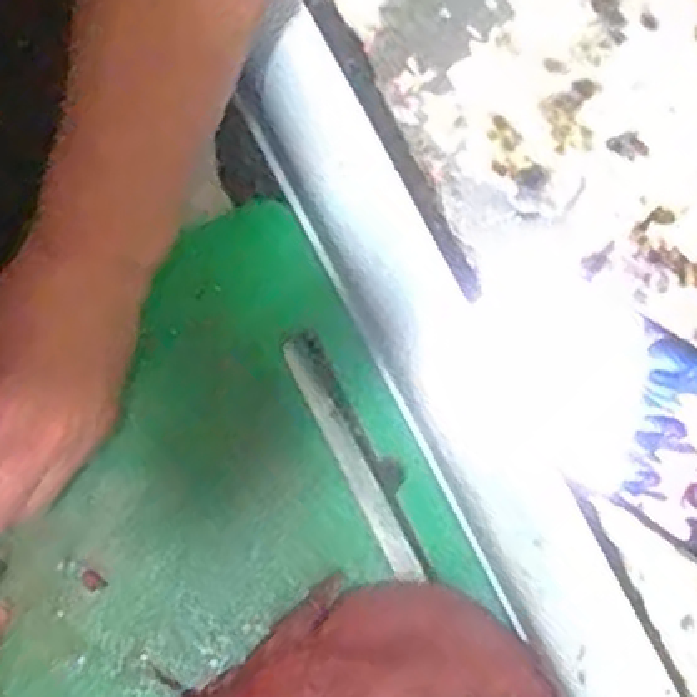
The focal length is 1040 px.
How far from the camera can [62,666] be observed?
0.493 metres

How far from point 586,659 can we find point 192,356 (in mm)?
241

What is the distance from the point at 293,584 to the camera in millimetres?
515

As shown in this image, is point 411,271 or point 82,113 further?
point 411,271

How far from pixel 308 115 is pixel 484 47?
9.1 cm

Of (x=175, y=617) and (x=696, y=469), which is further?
(x=175, y=617)

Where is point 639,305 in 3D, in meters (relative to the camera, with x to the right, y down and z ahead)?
(0.130, -0.019, 0.485)

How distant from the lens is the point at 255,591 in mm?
513

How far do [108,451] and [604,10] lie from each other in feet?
1.076

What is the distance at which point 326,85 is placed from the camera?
1.675 ft

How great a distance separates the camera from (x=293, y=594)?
51.3 centimetres

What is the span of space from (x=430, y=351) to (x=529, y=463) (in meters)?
0.067

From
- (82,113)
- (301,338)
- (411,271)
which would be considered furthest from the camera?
(301,338)

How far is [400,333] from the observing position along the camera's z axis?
1.624 feet

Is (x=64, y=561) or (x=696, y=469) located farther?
(x=64, y=561)

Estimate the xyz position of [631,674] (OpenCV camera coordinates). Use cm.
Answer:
(12.0, 13.9, 44.8)

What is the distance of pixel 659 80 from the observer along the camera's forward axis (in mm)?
521

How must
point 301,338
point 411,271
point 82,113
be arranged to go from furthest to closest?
point 301,338
point 411,271
point 82,113

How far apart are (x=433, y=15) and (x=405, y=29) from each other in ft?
0.052

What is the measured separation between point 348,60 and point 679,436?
0.759ft

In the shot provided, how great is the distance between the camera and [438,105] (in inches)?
20.01

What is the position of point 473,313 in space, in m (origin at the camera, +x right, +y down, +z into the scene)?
(0.055, -0.015, 0.477)

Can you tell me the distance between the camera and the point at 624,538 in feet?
1.492
